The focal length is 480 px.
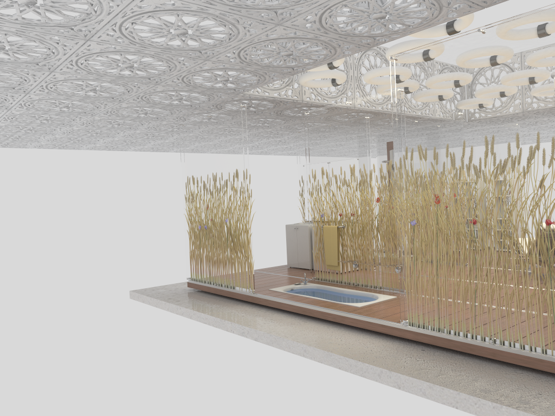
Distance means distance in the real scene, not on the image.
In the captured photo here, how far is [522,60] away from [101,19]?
3316 millimetres

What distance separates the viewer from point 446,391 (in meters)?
3.55

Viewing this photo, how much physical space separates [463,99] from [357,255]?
311 centimetres

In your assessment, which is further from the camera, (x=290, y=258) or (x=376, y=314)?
(x=290, y=258)

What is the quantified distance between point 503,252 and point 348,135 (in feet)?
10.8

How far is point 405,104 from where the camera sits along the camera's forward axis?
4506 mm

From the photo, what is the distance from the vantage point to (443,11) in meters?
4.03

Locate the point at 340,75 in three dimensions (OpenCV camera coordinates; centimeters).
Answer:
(91, -192, 697)

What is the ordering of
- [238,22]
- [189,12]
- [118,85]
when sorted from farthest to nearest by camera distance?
[118,85]
[238,22]
[189,12]

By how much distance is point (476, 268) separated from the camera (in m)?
4.03

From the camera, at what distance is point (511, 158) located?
3767 mm

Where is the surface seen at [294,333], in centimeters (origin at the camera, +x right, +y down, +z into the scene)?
(18, 135, 514)

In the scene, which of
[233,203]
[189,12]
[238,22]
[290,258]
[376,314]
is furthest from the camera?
[290,258]

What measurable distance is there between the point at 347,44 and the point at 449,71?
1.12 meters

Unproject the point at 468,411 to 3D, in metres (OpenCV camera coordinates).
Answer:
(1.36, 1.45, 3.42)

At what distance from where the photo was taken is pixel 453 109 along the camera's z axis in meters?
4.13

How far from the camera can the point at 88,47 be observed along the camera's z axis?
4.54 m

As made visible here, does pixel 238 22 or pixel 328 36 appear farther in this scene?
pixel 328 36

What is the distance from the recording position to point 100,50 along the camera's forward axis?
15.1 ft

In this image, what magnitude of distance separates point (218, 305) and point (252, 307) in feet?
1.86

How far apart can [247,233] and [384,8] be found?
11.7 feet

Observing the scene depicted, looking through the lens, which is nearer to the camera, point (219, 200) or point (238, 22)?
point (238, 22)

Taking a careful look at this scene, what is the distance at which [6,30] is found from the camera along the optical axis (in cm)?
400
